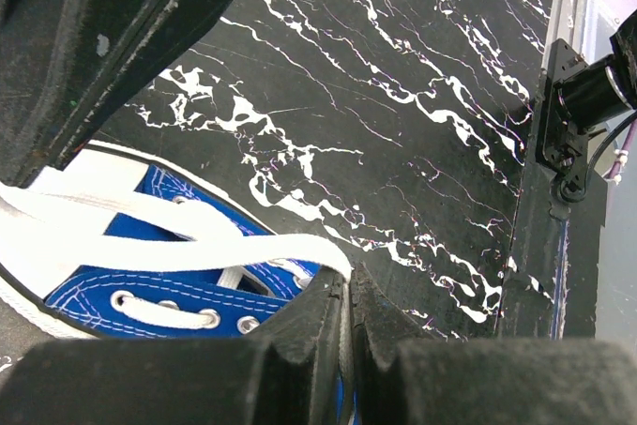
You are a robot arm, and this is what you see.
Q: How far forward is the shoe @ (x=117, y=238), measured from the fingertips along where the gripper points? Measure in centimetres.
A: Approx. 1.6 centimetres
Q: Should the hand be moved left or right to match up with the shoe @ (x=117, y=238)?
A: Left
